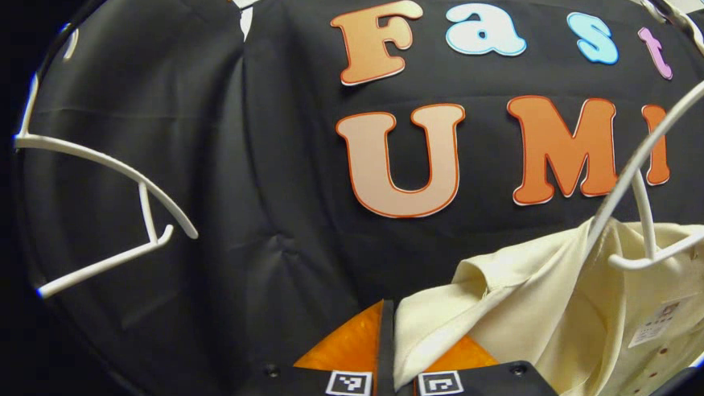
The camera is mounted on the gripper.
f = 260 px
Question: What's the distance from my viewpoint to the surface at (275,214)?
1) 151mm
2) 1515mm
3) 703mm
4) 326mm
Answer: 3

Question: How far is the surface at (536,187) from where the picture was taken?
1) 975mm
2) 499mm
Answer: 2

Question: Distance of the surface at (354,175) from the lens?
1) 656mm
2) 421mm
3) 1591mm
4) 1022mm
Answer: 1

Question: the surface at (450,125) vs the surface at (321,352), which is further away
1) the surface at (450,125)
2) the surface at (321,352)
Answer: 1

